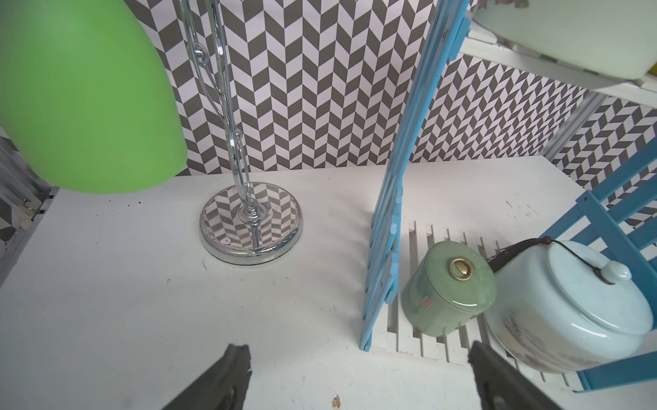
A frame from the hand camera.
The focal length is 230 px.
**Question:** How far sideways must you move the gripper to be aligned with the small sage green canister? Use a full sentence.
**Answer:** The horizontal offset in the image from the tool tip to the small sage green canister is 10.5 cm to the right.

**Question:** camera to the small sage green canister distance pls
Use a full sentence.
**Answer:** Along the camera's viewing axis, the small sage green canister is 24.0 cm out.

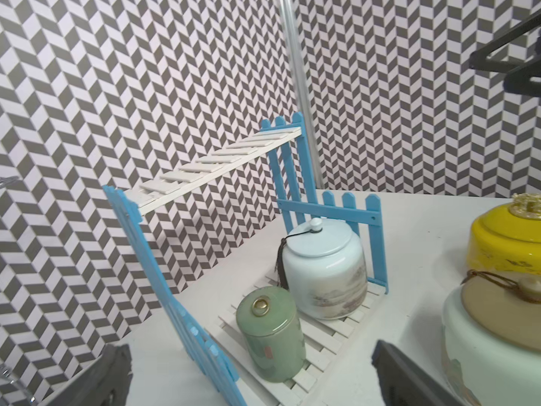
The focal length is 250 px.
**Question:** How far sideways must you move the gripper to be aligned with the small sage green canister? Use a full sentence.
**Answer:** The horizontal offset in the image from the tool tip to the small sage green canister is 3.6 cm to the right.

**Question:** camera to the small sage green canister distance pls
Use a full sentence.
**Answer:** Along the camera's viewing axis, the small sage green canister is 32.0 cm out.

